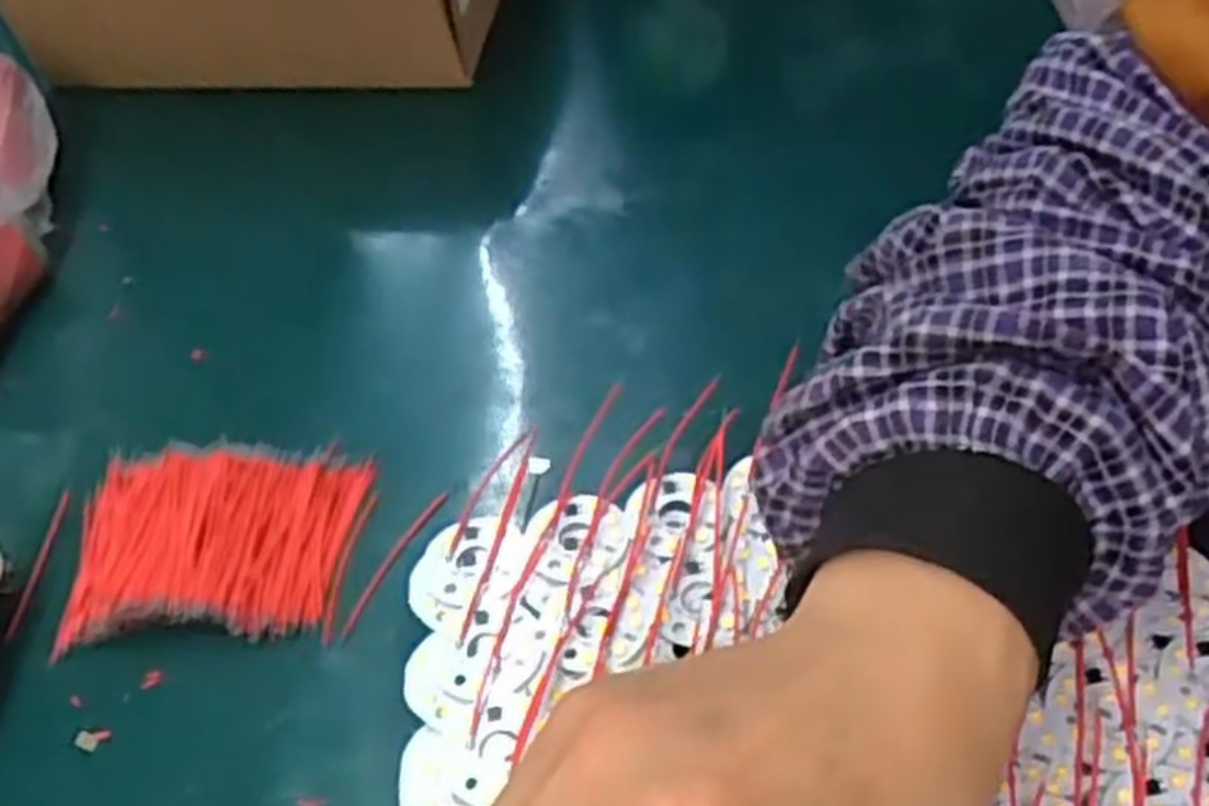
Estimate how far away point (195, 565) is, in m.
0.358
